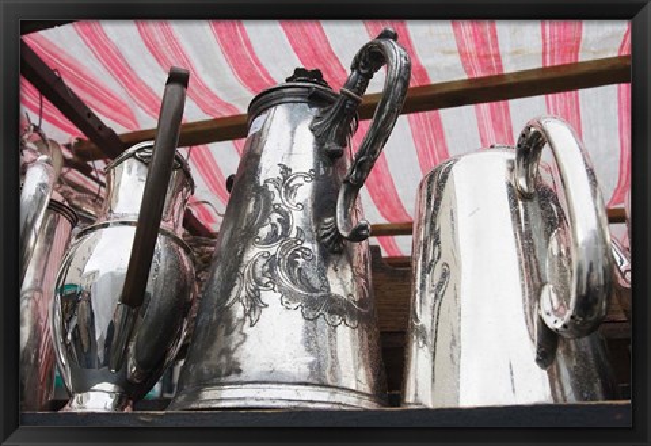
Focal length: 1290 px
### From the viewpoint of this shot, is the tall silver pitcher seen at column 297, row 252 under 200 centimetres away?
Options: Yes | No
Yes

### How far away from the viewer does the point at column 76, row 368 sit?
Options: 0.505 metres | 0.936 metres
0.936 metres

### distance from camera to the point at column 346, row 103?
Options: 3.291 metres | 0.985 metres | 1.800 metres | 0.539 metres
0.985 metres

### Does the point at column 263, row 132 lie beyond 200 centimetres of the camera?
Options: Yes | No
No

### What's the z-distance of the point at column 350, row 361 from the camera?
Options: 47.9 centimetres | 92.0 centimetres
92.0 centimetres

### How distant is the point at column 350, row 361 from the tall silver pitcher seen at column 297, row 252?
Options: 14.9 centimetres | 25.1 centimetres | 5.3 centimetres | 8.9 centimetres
8.9 centimetres

